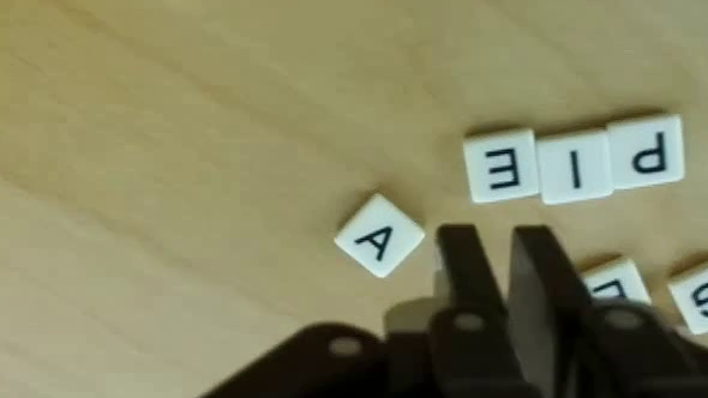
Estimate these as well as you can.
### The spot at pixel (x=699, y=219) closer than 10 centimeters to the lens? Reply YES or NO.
NO

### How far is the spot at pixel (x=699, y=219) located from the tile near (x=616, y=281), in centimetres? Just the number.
2.8

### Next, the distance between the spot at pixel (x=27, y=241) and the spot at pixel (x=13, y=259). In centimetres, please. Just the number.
0.8

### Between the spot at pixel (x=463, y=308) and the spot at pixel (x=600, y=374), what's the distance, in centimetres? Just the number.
2.2

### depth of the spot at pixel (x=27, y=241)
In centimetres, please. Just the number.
25.8

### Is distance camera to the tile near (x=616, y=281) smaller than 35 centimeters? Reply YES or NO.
YES

